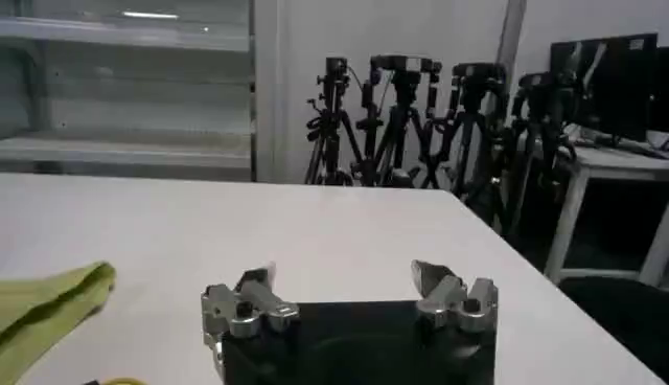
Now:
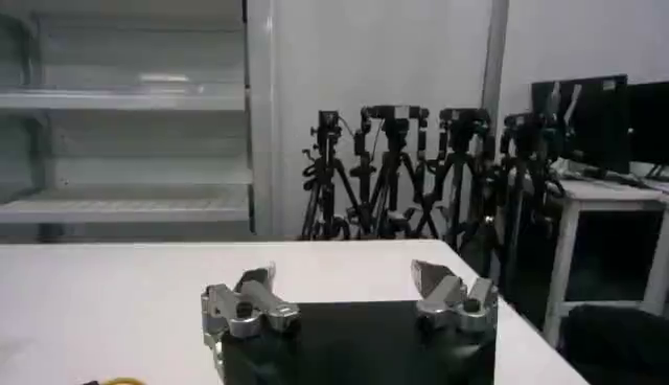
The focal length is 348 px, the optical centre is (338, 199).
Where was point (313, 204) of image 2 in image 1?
[316, 157]
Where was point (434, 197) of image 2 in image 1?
[440, 157]
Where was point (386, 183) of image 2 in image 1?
[392, 139]
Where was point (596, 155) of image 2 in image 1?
[611, 122]
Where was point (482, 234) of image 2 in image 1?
[486, 197]
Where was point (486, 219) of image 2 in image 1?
[493, 180]
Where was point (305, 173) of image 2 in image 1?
[309, 125]
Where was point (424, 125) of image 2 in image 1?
[436, 80]
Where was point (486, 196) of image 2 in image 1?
[494, 157]
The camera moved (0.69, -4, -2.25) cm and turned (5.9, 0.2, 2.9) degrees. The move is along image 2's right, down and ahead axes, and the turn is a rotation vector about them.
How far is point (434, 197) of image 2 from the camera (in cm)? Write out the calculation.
Same point in image 1: (440, 157)
Lens distortion: small
Without the rotation = (440, 157) rotated by (-5.9, -0.2, -2.9) degrees = (437, 188)
Shift in y = 188 - 197 = -9 px, too small to triangulate
Depth by eye ≈ 149.1 cm
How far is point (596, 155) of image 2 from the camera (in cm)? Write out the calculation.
Same point in image 1: (611, 122)
Lens distortion: small
Without the rotation = (611, 122) rotated by (-5.9, -0.2, -2.9) degrees = (601, 146)
Shift in y = 146 - 155 = -9 px, too small to triangulate
Depth by eye ≈ 139.3 cm
